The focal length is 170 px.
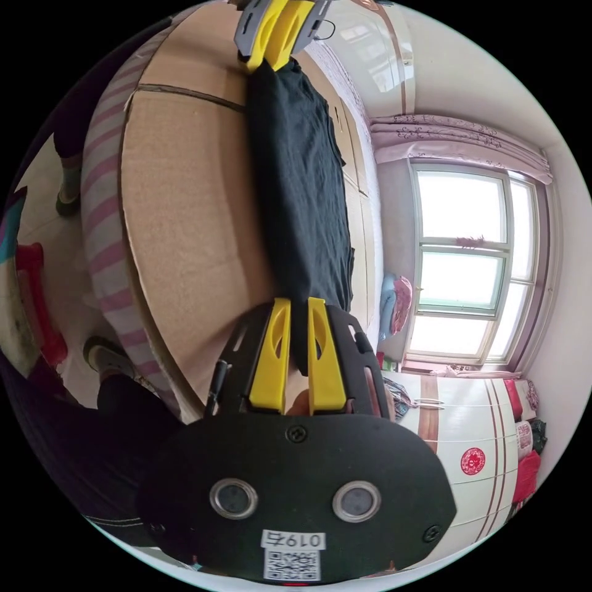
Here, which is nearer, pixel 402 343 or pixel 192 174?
pixel 192 174

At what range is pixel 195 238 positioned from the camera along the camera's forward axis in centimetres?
12.9

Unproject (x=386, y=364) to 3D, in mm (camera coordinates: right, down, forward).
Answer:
(1827, 1290, 3076)

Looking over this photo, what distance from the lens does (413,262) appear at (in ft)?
8.03

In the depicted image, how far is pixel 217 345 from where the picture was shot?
159 millimetres

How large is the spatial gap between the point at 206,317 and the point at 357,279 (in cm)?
68.0

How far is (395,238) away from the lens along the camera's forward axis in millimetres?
2428

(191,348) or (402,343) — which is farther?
(402,343)

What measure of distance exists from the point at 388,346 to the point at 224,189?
12.588 feet

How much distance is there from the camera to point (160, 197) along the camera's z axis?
0.10m

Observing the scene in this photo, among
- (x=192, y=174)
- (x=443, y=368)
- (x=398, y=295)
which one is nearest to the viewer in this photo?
(x=192, y=174)

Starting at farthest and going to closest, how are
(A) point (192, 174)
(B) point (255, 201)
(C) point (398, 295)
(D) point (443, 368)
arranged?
(D) point (443, 368)
(C) point (398, 295)
(B) point (255, 201)
(A) point (192, 174)

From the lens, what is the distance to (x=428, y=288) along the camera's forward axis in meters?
2.64

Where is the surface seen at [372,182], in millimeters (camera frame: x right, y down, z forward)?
(831, -1262, 1510)

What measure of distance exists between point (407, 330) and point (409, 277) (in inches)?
41.90

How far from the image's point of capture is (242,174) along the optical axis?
15.6 cm

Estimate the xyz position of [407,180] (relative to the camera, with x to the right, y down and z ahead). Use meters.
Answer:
(1.709, -1.820, 1.934)

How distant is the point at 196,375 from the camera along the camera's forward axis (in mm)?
139

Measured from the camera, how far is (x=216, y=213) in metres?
0.14

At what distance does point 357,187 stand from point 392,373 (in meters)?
3.16

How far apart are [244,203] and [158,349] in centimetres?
16.7

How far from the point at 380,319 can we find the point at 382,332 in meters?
0.25

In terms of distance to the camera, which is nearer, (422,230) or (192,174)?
(192,174)
